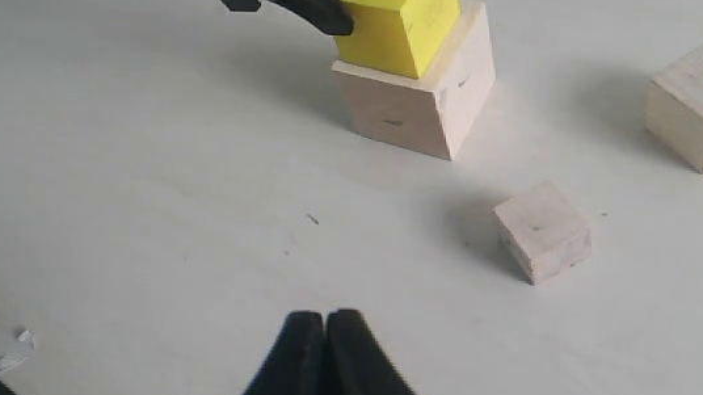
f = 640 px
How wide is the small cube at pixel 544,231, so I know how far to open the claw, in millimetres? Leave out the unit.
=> 46
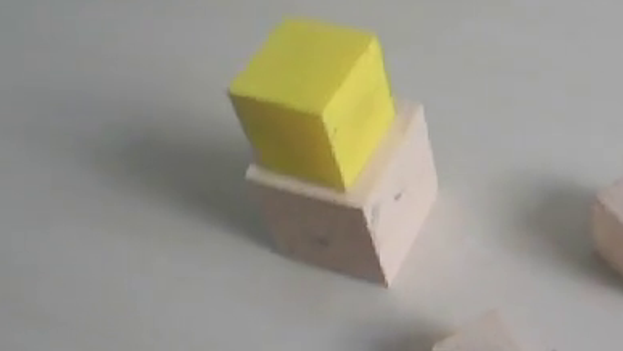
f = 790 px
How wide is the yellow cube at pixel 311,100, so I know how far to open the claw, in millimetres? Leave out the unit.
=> 91
